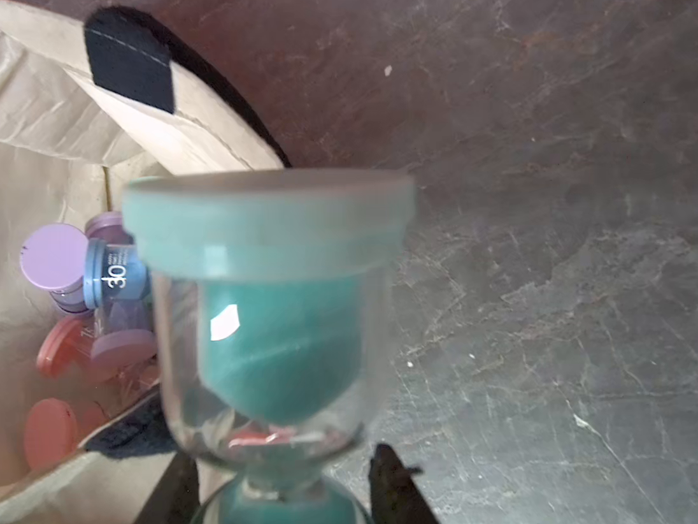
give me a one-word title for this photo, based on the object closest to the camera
hourglass
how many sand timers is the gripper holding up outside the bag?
it's holding one sand timer.
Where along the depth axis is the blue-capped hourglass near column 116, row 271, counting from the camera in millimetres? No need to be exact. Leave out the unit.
255
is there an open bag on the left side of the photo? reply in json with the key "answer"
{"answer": "yes"}
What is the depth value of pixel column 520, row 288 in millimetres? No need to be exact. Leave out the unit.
290
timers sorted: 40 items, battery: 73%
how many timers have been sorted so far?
40 items have been sorted so far.
